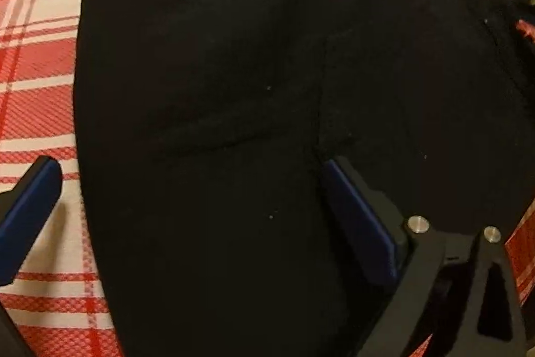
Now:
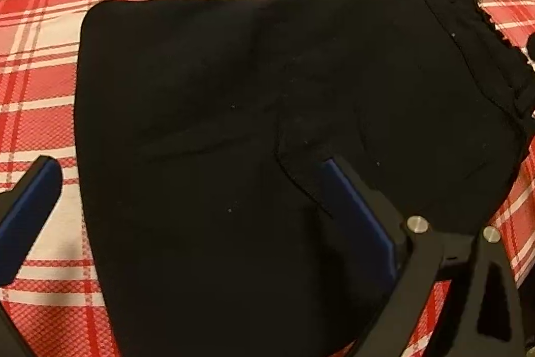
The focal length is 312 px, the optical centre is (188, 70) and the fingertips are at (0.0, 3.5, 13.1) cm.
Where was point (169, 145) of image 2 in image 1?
[187, 133]
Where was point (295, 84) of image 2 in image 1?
[327, 64]
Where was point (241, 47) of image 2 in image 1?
[266, 21]
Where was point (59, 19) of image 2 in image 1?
out of view
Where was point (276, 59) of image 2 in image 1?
[304, 37]
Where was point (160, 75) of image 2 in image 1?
[175, 49]
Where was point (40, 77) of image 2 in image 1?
[33, 53]
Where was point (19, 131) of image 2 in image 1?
[6, 116]
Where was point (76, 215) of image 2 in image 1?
[76, 213]
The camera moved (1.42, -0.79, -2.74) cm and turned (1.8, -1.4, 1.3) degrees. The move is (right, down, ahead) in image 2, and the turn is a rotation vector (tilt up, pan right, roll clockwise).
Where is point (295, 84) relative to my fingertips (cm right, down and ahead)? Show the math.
Match in image 1: (327, 64)
Lens distortion: too large to triangulate
Estimated depth ≈ 17.4 cm
Right of the camera ≈ 6.2 cm
Down from the camera ≈ 0.8 cm
From the fingertips = (right, down, depth) - fingertips = (6.2, 0.8, 17.4) - (0.0, 3.5, 13.1) = (6.2, -2.7, 4.3) cm
Between the fingers? no
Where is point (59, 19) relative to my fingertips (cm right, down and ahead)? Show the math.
Match in image 1: out of view, so can't triangulate
Estimated depth ≈ 26.6 cm
Right of the camera ≈ -11.8 cm
Down from the camera ≈ -4.6 cm
From the fingertips = (right, down, depth) - fingertips = (-11.8, -4.6, 26.6) - (0.0, 3.5, 13.1) = (-11.8, -8.1, 13.5) cm
Between the fingers? no
